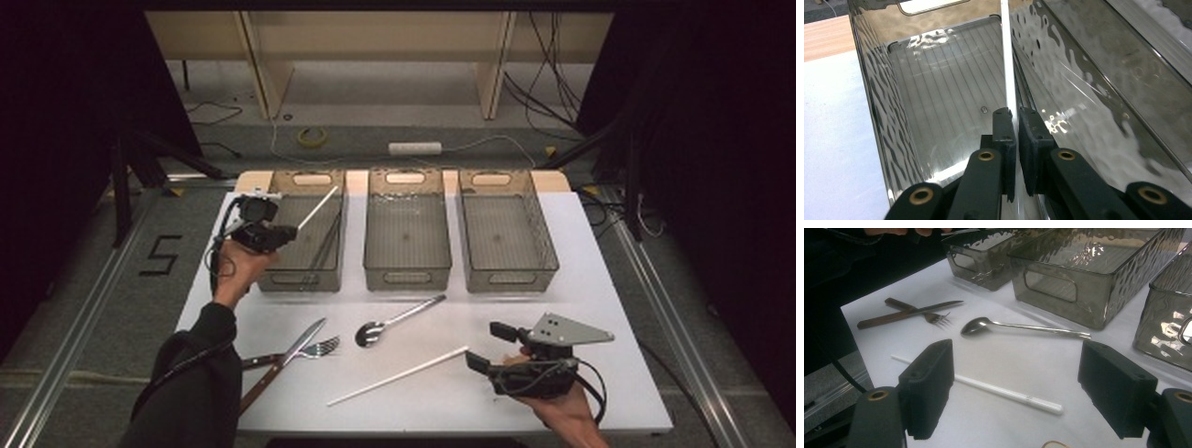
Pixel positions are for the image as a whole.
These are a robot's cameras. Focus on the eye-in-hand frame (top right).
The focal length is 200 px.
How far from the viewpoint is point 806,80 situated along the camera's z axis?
0.213 m

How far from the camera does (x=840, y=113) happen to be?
19.6cm

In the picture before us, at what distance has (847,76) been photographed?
216 mm

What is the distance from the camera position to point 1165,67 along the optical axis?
0.147 m

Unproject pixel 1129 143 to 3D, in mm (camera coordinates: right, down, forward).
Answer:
(92, 23, 138)

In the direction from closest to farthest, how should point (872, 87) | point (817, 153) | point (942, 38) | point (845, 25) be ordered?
1. point (872, 87)
2. point (817, 153)
3. point (942, 38)
4. point (845, 25)

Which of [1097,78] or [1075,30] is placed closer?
[1097,78]

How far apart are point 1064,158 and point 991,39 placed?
0.683ft

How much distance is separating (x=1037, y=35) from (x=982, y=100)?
0.087 metres

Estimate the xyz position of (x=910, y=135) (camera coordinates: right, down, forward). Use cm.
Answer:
(-8.3, 2.4, 18.9)

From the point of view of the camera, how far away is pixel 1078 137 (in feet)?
0.643

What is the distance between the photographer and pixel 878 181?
17.1 centimetres

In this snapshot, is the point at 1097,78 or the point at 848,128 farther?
the point at 848,128

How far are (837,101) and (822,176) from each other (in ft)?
0.245

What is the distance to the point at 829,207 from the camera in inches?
6.33

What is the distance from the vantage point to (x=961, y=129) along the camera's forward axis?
19.4 cm

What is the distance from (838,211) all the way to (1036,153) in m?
0.180

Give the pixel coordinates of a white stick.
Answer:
(1008, 69)
